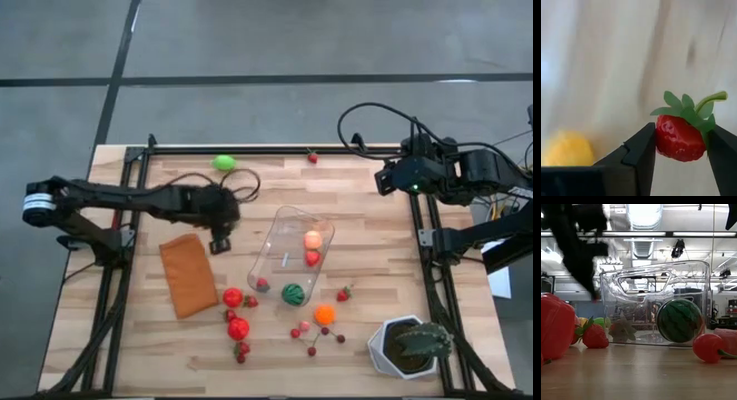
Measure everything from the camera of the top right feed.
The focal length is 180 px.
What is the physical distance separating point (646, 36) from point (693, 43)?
54 millimetres

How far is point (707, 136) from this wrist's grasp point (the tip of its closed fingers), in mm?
19

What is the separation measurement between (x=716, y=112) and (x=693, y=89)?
0.04m

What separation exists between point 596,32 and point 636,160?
0.20 m

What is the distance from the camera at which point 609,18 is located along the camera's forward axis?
0.726 ft

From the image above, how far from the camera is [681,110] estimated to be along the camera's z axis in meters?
0.10

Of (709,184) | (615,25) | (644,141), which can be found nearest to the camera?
(644,141)

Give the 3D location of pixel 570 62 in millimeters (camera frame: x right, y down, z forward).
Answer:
(-82, -44, 229)

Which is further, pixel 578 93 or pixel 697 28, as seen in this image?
pixel 578 93

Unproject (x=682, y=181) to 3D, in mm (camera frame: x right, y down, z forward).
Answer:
(46, 87, 179)

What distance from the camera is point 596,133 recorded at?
210mm

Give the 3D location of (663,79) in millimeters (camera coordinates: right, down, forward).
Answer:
(27, -20, 196)

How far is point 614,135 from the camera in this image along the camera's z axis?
8.04 inches

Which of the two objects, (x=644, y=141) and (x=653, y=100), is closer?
(x=644, y=141)

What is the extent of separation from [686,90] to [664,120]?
9.6 cm

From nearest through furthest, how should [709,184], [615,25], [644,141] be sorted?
[644,141]
[709,184]
[615,25]

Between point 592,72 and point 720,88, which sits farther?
point 592,72

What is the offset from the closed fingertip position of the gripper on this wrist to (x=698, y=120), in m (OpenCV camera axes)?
(0.008, -0.007, -0.011)

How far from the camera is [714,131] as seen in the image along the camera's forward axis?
3.41 inches

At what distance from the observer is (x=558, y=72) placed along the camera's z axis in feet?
0.76

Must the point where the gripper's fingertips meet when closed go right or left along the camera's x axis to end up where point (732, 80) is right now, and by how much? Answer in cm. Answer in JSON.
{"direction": "right", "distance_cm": 7.3}

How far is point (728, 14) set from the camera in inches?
7.21

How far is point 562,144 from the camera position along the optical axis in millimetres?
177

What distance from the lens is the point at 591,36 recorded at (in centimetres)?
22.5

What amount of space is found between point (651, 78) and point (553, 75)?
0.406 ft

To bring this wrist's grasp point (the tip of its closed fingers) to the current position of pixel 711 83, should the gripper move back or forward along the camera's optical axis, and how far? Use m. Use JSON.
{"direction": "forward", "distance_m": 0.074}

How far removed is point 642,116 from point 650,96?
0.081 feet
